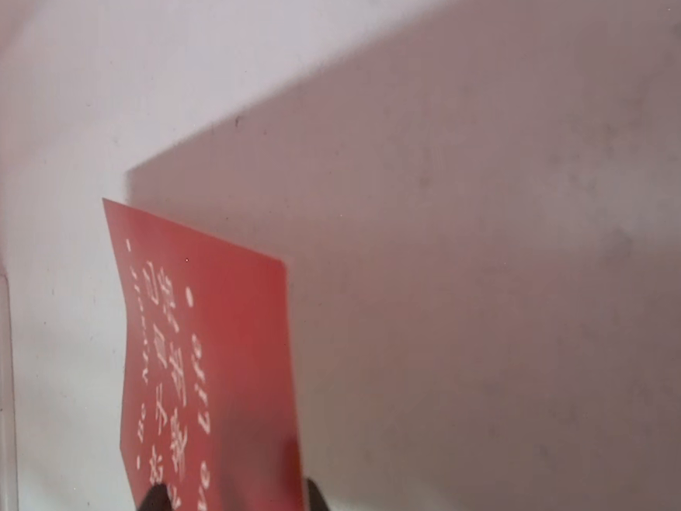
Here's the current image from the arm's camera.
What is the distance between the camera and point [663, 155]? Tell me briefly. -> Measured from the camera, point [663, 155] is 8.5 cm away.
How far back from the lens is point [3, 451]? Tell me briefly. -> Looking through the camera, point [3, 451] is about 30.1 cm away.
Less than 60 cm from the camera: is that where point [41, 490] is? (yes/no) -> Yes.
